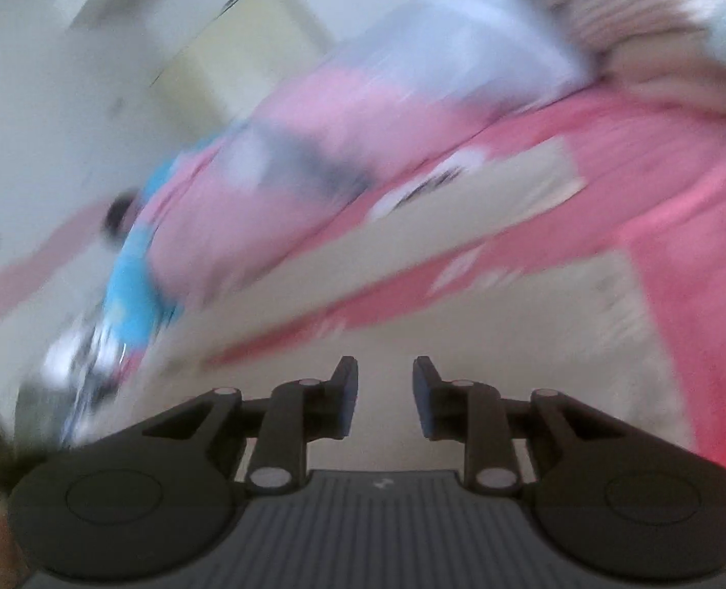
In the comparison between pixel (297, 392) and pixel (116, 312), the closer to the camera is pixel (297, 392).
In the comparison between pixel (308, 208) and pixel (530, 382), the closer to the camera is pixel (530, 382).
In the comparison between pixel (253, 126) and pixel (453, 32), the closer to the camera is pixel (453, 32).
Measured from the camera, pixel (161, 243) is 69.7 cm away.
